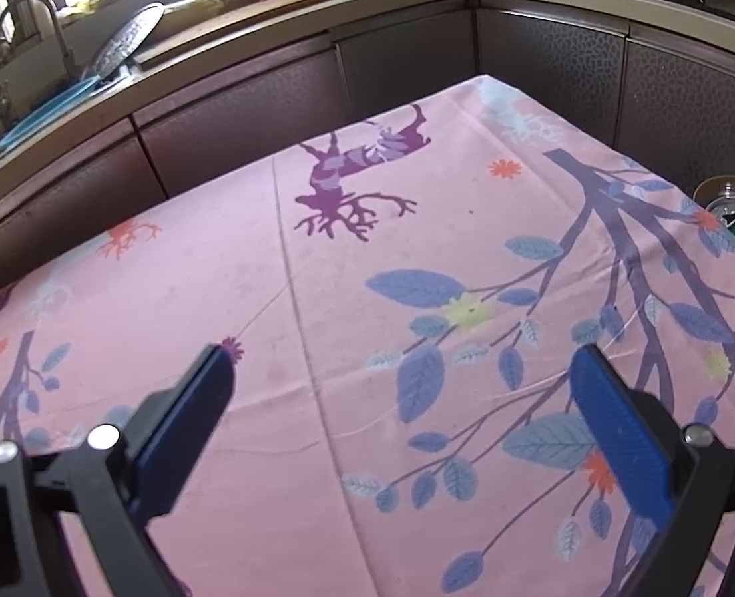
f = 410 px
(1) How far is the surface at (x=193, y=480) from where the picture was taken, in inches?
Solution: Its depth is about 9 inches.
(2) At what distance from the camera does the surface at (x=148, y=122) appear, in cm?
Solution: Somewhere near 53 centimeters.
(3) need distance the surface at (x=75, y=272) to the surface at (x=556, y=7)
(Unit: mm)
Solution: Approximately 914 millimeters.
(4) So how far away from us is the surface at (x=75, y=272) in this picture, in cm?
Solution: 41 centimeters, roughly.
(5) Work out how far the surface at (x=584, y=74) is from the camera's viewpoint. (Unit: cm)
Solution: Roughly 64 centimeters from the viewpoint.
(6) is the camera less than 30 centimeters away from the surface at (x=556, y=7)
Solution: no
